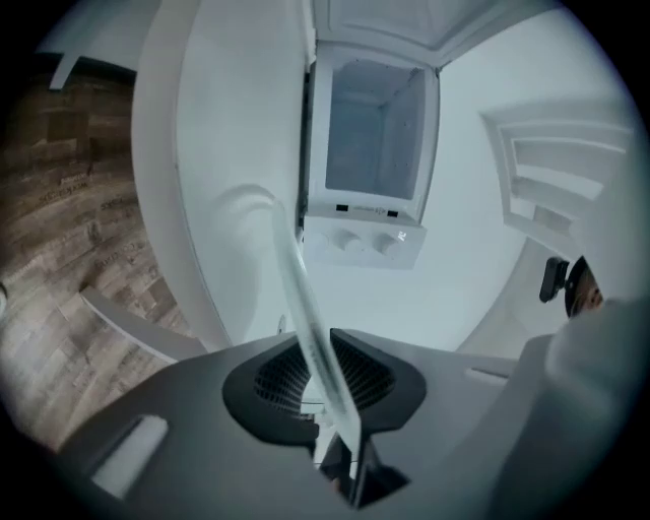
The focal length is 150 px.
[request] How far away from the viewer does the spot at column 340, row 219 sit?
[reply] 10.3in
[request] I'd like the distance from the camera to the spot at column 391, row 257.
[reply] 11.3in
[request] For this image, determine the depth of the spot at column 334, row 160.
[reply] 9.7in
[request] Checking: how far is the spot at column 399, row 361 from my camera right now?
[reply] 2.5in
[request] Find the difference in distance from the camera, the spot at column 406, row 138 versus the spot at column 387, row 356.
[reply] 6.0in
[request] For the log: distance between the spot at column 399, row 361 and the spot at column 387, row 356?
[reply] 0.3in
